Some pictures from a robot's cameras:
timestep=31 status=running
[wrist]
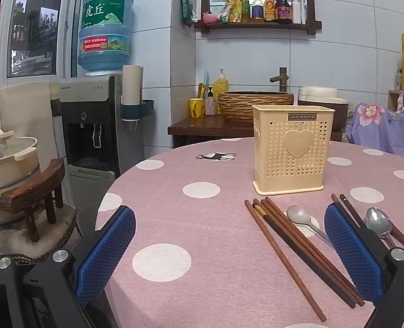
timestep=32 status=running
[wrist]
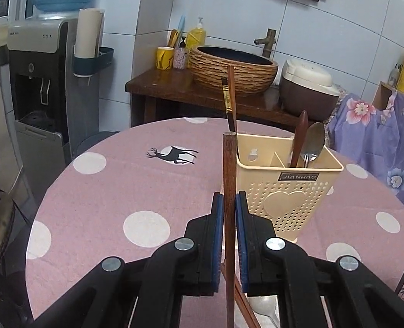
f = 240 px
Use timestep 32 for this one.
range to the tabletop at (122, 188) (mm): 397
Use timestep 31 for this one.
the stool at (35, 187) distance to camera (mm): 405
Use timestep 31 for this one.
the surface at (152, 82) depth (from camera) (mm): 1095
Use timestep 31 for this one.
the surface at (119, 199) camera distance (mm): 415
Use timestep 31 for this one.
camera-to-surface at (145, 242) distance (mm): 298
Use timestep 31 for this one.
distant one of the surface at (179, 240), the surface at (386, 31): surface at (386, 31)
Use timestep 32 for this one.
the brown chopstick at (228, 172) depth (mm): 112
